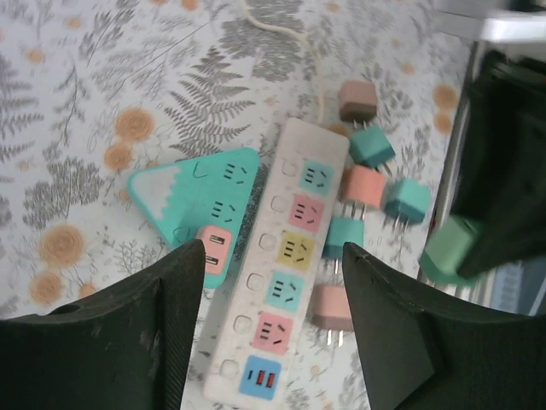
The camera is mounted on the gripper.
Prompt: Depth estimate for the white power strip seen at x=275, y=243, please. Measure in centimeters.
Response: It's 34.3 centimeters away.

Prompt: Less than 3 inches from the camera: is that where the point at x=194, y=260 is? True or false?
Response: false

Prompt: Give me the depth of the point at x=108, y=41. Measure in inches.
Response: Depth: 15.1 inches.

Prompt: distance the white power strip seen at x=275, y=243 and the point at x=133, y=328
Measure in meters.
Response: About 0.269 meters.

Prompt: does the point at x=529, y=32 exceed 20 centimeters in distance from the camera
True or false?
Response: false

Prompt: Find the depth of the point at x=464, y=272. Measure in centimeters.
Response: The point at x=464, y=272 sits about 22.3 centimeters away.

